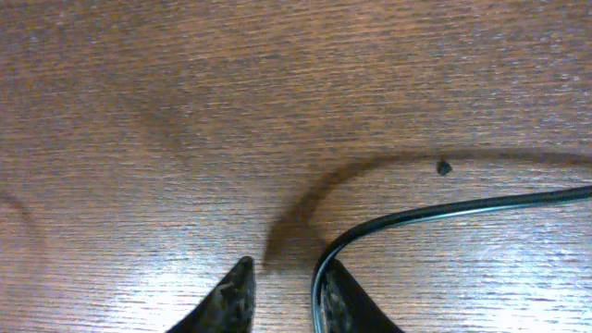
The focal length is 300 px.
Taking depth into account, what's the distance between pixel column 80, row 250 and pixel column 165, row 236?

40 millimetres.

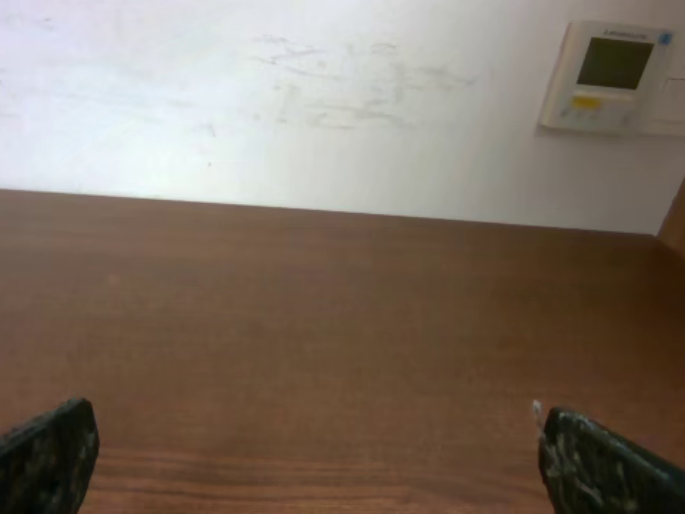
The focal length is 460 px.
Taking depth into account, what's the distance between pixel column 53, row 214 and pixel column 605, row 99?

691 millimetres.

